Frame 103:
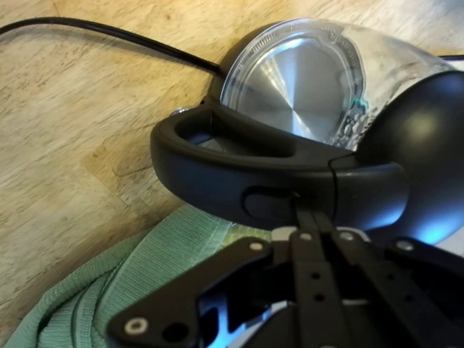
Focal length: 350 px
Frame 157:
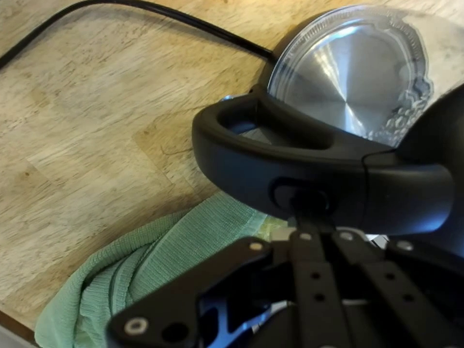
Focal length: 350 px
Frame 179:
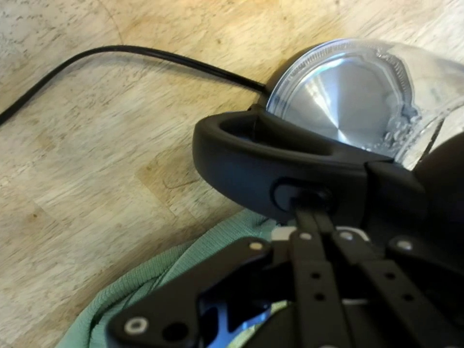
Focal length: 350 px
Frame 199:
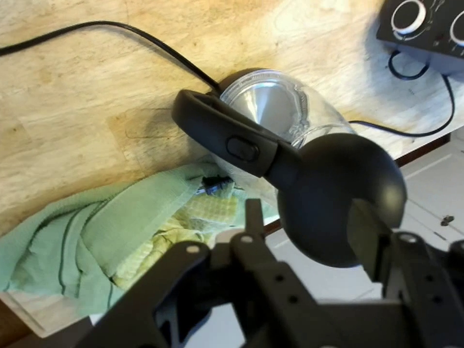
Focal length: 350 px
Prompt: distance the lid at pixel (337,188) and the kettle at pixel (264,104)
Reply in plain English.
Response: Straight-line distance, the lid at pixel (337,188) to the kettle at pixel (264,104): 208 millimeters.

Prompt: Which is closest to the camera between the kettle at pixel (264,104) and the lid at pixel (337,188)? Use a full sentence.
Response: Comparing the kettle at pixel (264,104) with the lid at pixel (337,188), the nearer to the camera is the lid.

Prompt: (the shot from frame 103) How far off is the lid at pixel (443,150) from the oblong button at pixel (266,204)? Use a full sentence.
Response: The vector from the oblong button at pixel (266,204) to the lid at pixel (443,150) has a length of 98 millimeters.

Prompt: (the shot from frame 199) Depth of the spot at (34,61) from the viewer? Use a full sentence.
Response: Seen from the camera, the spot at (34,61) lies at a depth of 406 millimeters.

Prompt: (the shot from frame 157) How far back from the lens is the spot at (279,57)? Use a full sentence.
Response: The estimated depth of the spot at (279,57) from the camera is 283 millimeters.

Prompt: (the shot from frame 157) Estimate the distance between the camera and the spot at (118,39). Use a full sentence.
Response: Relative to the camera, the spot at (118,39) sits at a depth of 305 millimeters.

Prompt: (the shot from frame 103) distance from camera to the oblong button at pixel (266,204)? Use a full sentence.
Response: The range from the camera to the oblong button at pixel (266,204) is 184 millimeters.

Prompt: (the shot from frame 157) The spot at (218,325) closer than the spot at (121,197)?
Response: yes

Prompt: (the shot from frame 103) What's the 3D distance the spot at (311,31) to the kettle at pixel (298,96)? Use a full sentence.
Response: Measured in 3D, the distance from the spot at (311,31) to the kettle at pixel (298,96) is 54 millimeters.

